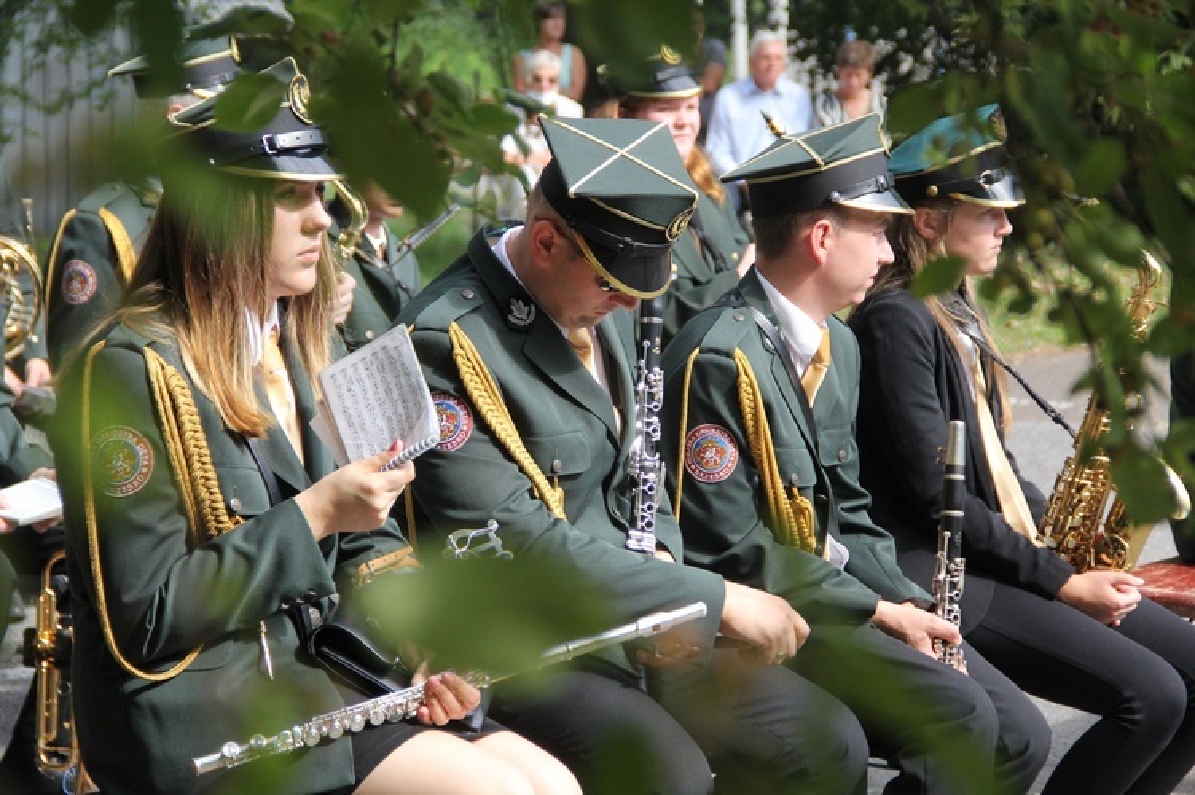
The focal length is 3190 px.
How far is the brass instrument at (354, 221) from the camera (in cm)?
883.2
